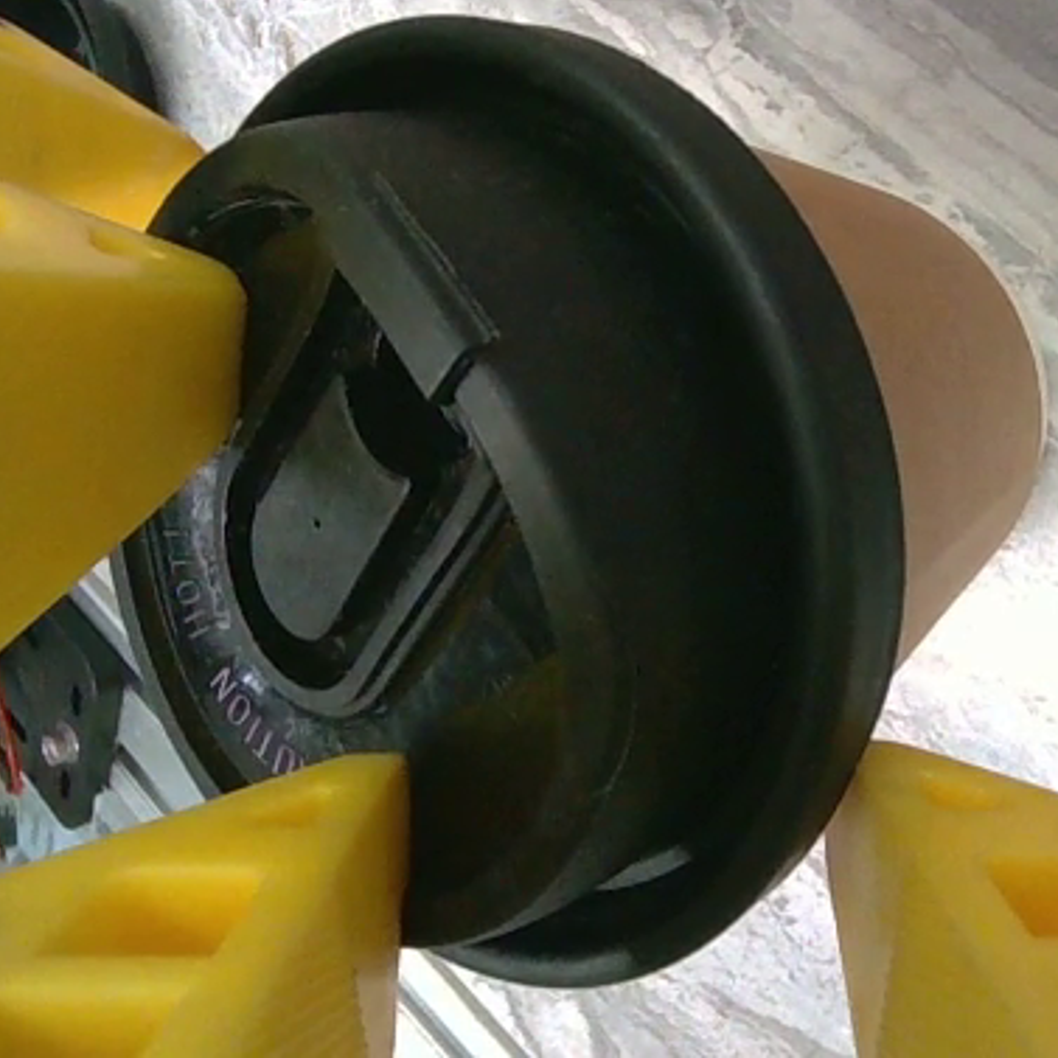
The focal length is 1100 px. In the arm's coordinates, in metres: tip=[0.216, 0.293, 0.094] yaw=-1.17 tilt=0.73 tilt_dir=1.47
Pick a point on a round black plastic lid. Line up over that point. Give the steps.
Round black plastic lid: at (559, 273)
Where the gripper would land: (627, 800)
Gap right in the picture ≈ 0.005 m, ignoring height (the point only appears left of the landing spot because of the viewpoint)
Gap up in the picture ≈ 0.045 m
Picture right, in the arm's axes = (cos(yaw), sin(yaw)) = (cos(-1.17), sin(-1.17)) = (0.390, -0.921)
Picture up, in the arm's axes = (-sin(yaw), cos(yaw)) = (0.921, 0.390)
Move = gap right · picture right + gap up · picture up = 0.005 · (0.390, -0.921) + 0.045 · (0.921, 0.390) = (0.043, 0.013) m
Target = tip + move = (0.216, 0.293) + (0.043, 0.013) = (0.259, 0.306) m
Length of the move = √(0.043² + 0.013²) = 0.045 m
Lined up before the move (within 0.02 m)? 0.045 ≥ 0.02, so no
